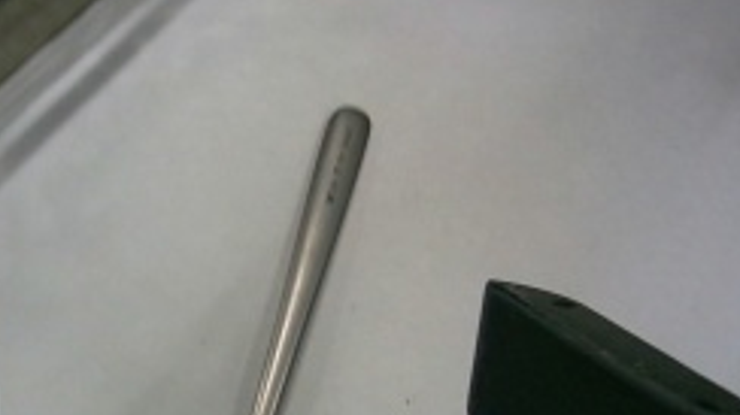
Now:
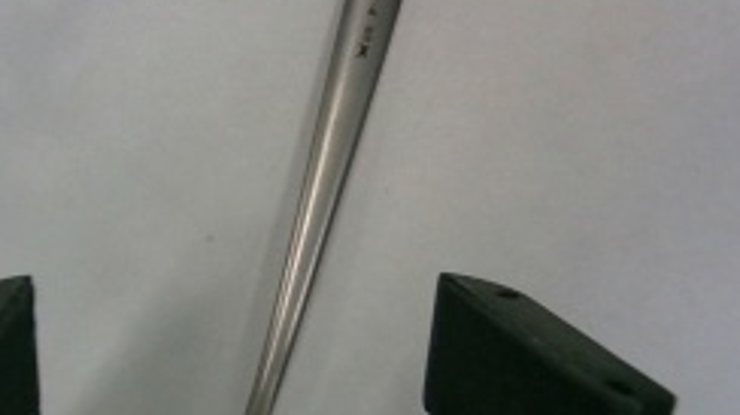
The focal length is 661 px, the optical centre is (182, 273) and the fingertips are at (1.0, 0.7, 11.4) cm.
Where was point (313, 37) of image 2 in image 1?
[291, 190]
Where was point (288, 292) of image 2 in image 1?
[267, 386]
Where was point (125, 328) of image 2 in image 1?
[125, 413]
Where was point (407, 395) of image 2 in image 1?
out of view
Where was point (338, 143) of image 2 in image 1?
[311, 267]
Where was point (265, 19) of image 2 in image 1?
[253, 174]
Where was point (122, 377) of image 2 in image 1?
out of view
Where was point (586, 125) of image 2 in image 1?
[518, 261]
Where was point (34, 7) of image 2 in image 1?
[73, 161]
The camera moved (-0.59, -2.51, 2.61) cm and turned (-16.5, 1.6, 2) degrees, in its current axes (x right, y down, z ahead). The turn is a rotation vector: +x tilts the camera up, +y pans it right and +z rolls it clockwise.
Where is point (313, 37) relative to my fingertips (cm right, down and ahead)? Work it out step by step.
Match in image 1: (291, 190)
Lens distortion: small
Without the rotation = (291, 190) rotated by (16.5, -1.6, -2) degrees = (274, -20)
Disparity in y = -20 - 37 = -57 px
Pixels from centre = -20 - 273 = -293 px
Depth = (focal length * move down - pixels from centre * move ahead) / disparity = (661 * (-2.51) - (-293) * 2.61) / (-57) = (-1659.11 - (-764.73)) / (-57) = -894.38 / (-57) = 15.7 cm
Right of the camera = (x - centre x) * depth / focal length = (313 - 182) * 15.7 / 661 = 3.1 cm
Down from the camera = (y - centre y) * depth / focal length = (37 - 273) * 15.7 / 661 = -5.6 cm
From the fingertips = (right, down, depth) - fingertips = (3.1, -5.6, 15.7) - (1.0, 0.7, 11.4) = (2.1, -6.3, 4.3) cm
Between the fingers? no
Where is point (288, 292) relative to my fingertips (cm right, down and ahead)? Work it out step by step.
Match in image 1: (267, 386)
Lens distortion: small
Without the rotation = (267, 386) rotated by (16.5, -1.6, -2) degrees = (248, 191)
Disparity in y = 191 - 292 = -101 px
Pixels from centre = 191 - 273 = -82 px
Depth = (focal length * move down - pixels from centre * move ahead) / disparity = (661 * (-2.51) - (-82) * 2.61) / (-101) = (-1659.11 - (-214.02)) / (-101) = -1445.09 / (-101) = 14.3 cm
Right of the camera = (x - centre x) * depth / focal length = (288 - 182) * 14.3 / 661 = 2.3 cm
Down from the camera = (y - centre y) * depth / focal length = (292 - 273) * 14.3 / 661 = 0.4 cm
From the fingertips = (right, down, depth) - fingertips = (2.3, 0.4, 14.3) - (1.0, 0.7, 11.4) = (1.3, -0.3, 2.9) cm
Between the fingers? no
